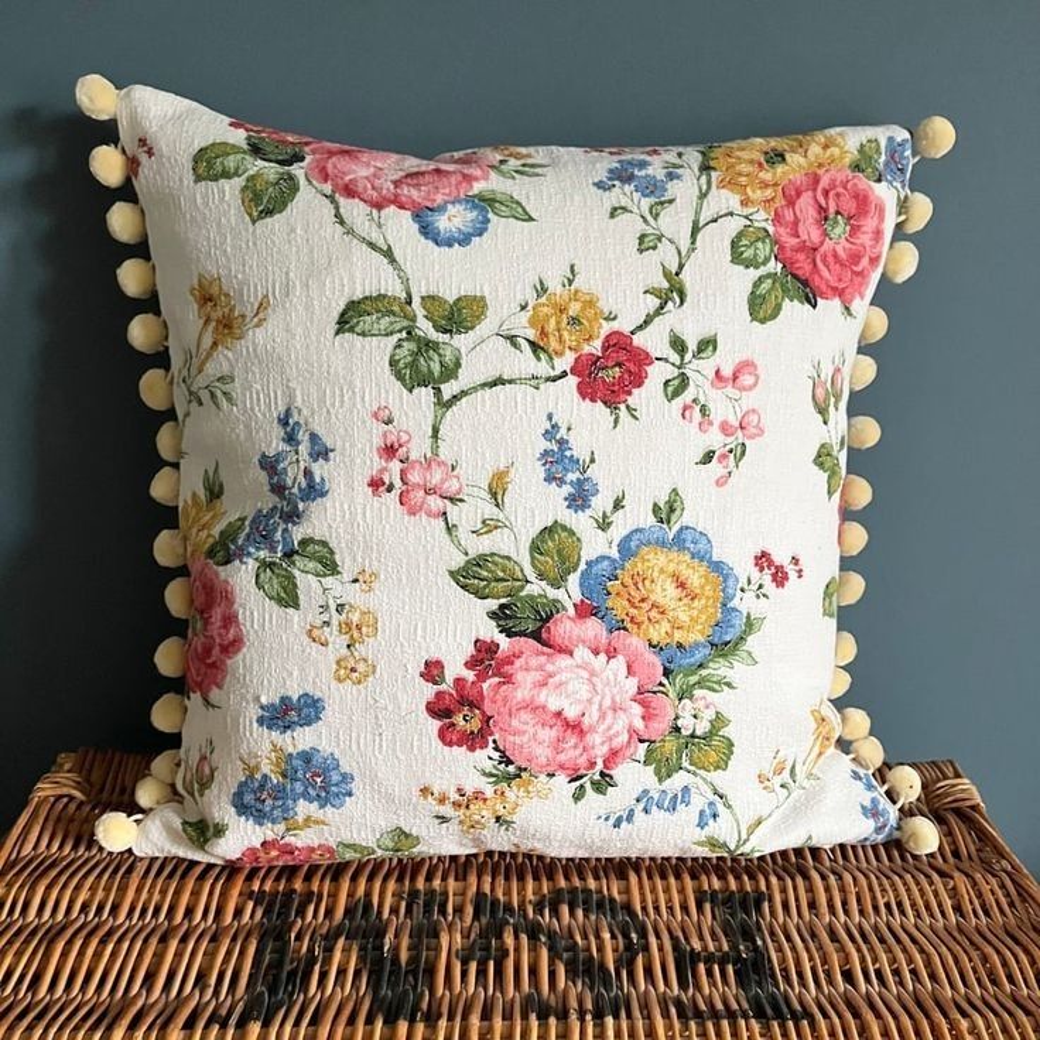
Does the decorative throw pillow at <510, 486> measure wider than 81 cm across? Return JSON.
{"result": false}

